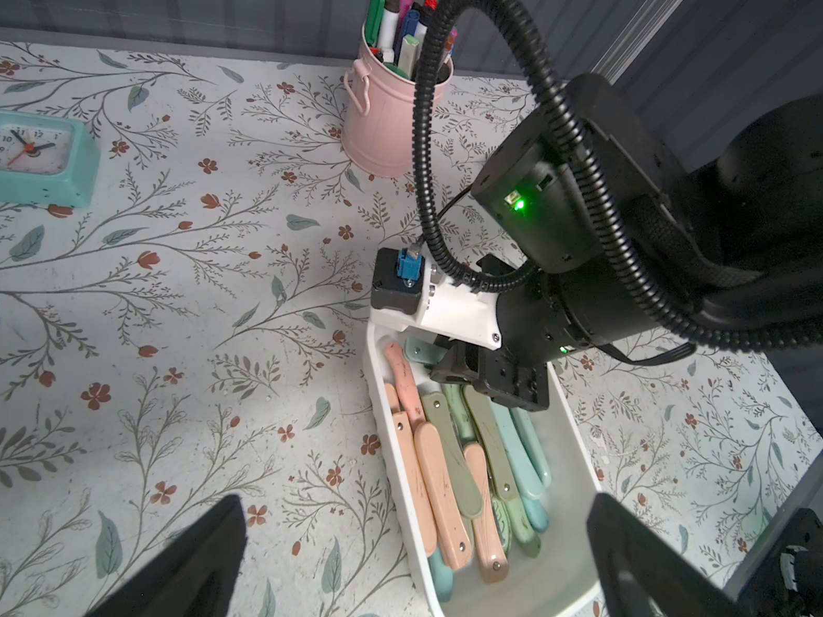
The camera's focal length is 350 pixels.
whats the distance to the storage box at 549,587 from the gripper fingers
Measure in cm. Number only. 23.8
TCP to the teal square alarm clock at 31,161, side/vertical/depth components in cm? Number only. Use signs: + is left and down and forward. (+28.8, -6.5, +22.0)
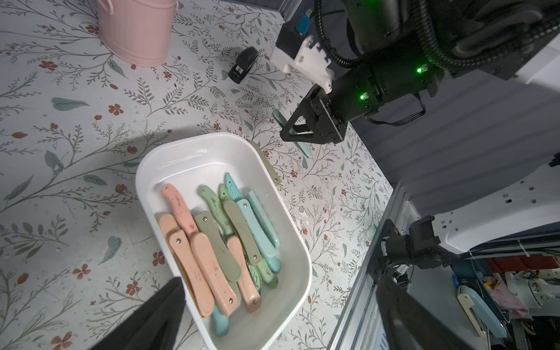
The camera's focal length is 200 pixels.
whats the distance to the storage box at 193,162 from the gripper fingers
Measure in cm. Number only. 25.3
